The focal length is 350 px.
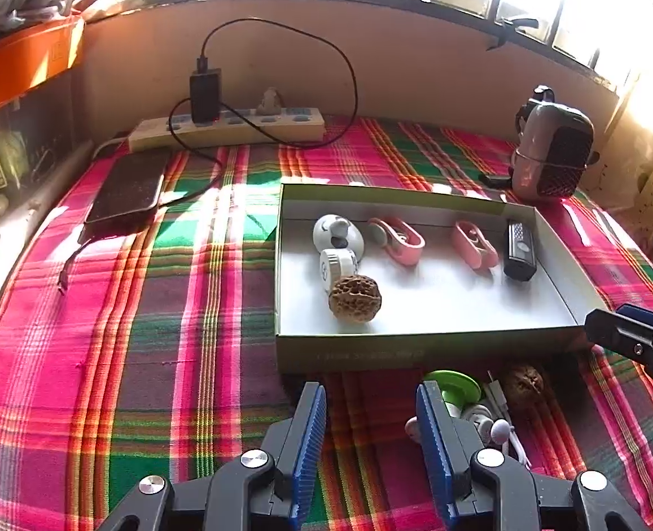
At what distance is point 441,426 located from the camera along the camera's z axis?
0.08 meters

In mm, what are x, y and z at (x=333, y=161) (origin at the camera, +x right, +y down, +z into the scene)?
(6, -119, 386)

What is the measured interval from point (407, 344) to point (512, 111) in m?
0.59

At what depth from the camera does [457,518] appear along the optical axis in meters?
0.06

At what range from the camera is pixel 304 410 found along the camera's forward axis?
97mm

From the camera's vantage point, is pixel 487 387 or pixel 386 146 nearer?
pixel 487 387

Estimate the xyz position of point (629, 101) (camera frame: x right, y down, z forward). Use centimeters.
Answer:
(65.9, -40.7, 49.9)

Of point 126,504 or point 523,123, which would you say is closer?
point 126,504

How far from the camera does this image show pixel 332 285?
0.22 m

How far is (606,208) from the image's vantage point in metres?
0.62

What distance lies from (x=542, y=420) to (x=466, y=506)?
0.515 feet

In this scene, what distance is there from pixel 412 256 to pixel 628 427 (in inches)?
8.50

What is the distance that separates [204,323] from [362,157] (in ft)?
0.94

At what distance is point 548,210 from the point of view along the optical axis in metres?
0.38

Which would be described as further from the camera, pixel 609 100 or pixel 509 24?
pixel 609 100

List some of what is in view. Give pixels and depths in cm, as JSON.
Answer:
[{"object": "green-and-white spool", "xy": [455, 388], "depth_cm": 16.1}, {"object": "walnut", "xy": [525, 383], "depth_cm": 16.4}, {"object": "tray", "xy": [426, 340], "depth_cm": 17.4}]

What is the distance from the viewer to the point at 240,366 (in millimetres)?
188

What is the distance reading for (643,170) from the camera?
51.8 cm
